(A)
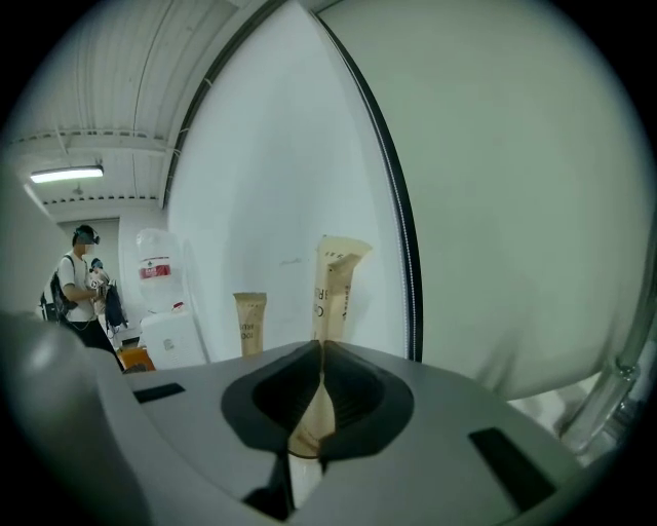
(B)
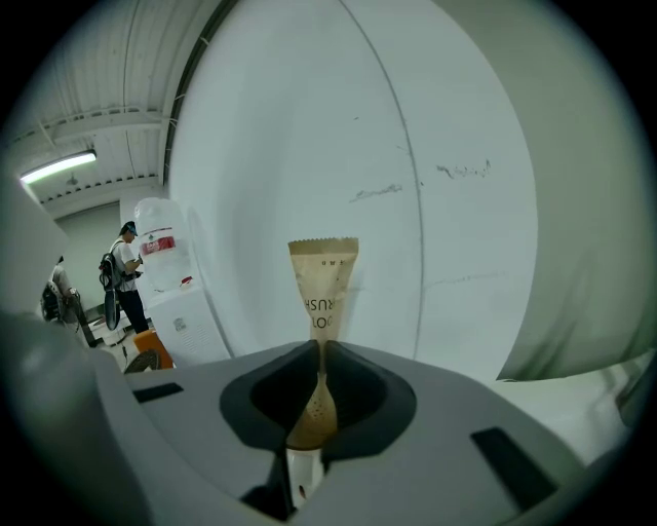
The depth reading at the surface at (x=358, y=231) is fifteen centimetres.
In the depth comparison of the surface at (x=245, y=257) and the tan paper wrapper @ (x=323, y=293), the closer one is the tan paper wrapper @ (x=323, y=293).
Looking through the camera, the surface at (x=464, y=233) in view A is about twenty-one centimetres away.
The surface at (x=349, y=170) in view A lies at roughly sixteen centimetres from the camera.
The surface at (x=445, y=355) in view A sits twenty-three centimetres from the camera.
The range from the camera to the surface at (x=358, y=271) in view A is sixteen centimetres.
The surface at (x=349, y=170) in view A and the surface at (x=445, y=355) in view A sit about thirty-six centimetres from each other.
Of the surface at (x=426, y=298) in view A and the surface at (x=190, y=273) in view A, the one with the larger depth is the surface at (x=190, y=273) in view A.
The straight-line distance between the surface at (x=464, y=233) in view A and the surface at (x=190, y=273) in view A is one hundred ten centimetres.
